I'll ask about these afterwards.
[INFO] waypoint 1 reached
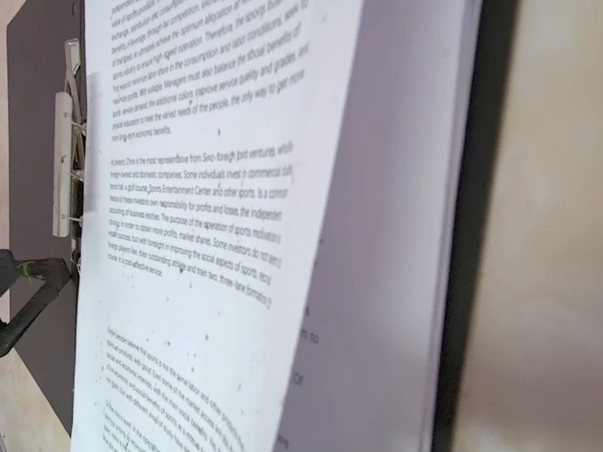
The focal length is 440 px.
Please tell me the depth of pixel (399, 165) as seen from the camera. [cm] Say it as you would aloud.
Ten centimetres.
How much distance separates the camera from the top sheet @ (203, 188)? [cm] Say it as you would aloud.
Sixteen centimetres.
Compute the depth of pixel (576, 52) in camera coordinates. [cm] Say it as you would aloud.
Eight centimetres.
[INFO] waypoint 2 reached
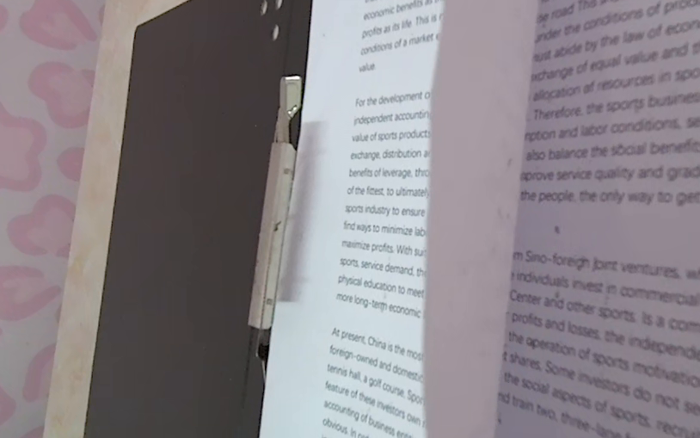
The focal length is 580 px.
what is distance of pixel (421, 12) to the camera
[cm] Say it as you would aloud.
Twenty-one centimetres.
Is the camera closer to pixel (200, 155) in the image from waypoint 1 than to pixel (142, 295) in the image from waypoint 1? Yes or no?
Yes.
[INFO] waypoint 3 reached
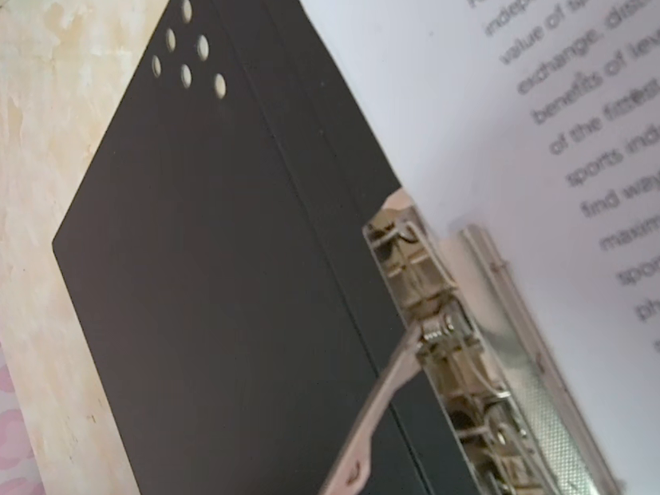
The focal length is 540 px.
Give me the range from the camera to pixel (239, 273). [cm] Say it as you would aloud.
Twenty centimetres.
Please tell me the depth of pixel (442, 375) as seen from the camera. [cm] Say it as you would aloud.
Fourteen centimetres.
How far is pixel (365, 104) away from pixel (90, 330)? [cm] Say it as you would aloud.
Twenty-six centimetres.
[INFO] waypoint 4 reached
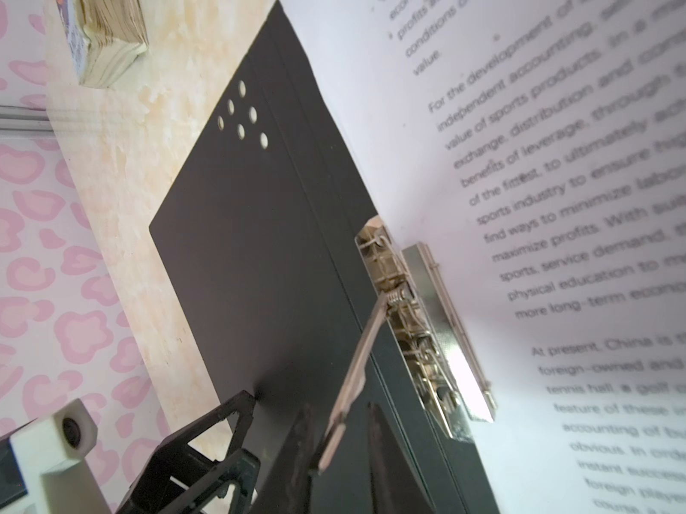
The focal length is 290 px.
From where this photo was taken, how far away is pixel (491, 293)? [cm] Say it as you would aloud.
Ten centimetres.
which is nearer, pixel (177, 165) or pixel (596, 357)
Pixel (596, 357).
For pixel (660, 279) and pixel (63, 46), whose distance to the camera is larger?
Pixel (63, 46).
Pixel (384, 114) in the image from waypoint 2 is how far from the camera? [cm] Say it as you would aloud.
Twenty-two centimetres.
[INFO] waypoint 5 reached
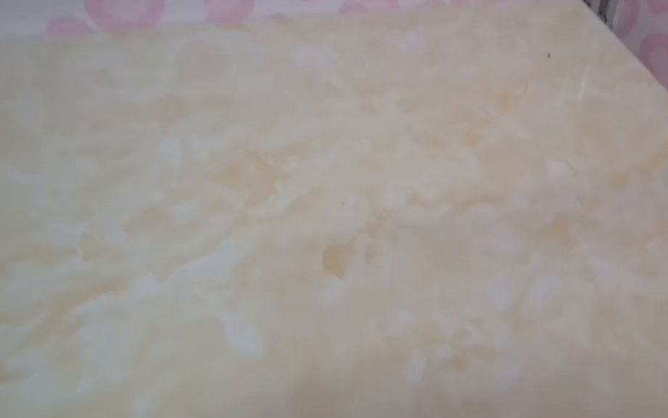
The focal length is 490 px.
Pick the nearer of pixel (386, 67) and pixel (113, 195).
Pixel (113, 195).
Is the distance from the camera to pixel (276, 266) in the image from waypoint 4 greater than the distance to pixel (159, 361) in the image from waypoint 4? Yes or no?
No.
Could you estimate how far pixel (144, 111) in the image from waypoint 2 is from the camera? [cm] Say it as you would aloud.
Forty-four centimetres.
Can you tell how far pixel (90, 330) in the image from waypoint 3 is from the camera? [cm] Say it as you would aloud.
Thirty-two centimetres.
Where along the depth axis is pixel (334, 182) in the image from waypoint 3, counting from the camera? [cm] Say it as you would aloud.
Fifteen centimetres.
